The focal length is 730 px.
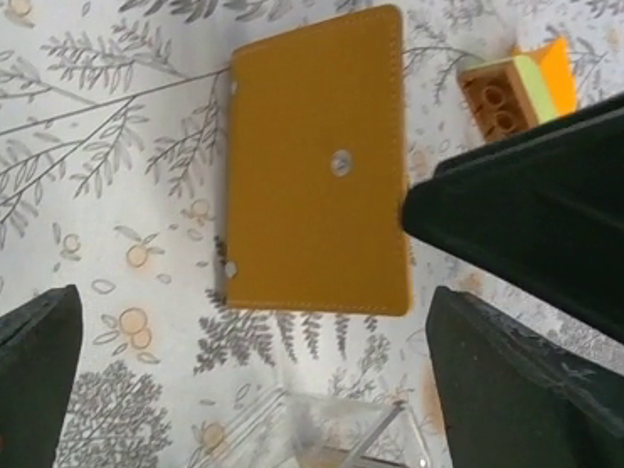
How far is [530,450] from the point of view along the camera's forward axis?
0.098m

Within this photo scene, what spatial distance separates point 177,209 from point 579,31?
1.156 feet

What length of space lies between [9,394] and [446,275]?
0.314 meters

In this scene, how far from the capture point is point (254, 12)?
0.309 metres

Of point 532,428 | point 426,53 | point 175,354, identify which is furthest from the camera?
point 426,53

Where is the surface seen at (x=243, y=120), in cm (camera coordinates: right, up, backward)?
(-2.8, 4.5, -28.7)

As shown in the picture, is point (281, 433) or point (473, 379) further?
point (281, 433)

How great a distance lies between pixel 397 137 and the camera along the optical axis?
0.246 meters

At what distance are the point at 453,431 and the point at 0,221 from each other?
166mm

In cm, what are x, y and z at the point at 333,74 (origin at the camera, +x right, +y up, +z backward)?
(0.7, 5.8, -26.1)

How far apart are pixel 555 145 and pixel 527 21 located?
12.39 inches

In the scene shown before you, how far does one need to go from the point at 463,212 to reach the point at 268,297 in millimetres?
108

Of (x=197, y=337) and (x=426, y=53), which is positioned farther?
(x=426, y=53)

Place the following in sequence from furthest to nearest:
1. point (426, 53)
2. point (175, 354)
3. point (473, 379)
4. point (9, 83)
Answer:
point (426, 53) → point (175, 354) → point (9, 83) → point (473, 379)

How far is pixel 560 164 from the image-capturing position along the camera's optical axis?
0.178 metres

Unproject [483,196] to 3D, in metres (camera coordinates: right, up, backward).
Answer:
(0.043, 0.010, -0.185)

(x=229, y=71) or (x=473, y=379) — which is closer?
(x=473, y=379)

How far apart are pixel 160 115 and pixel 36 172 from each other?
0.182 feet

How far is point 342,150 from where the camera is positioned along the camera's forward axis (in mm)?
257

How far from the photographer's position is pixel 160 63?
275mm

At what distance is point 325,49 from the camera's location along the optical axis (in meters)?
0.264

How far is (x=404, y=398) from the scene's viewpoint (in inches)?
14.55

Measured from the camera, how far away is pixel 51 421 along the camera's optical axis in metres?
0.126
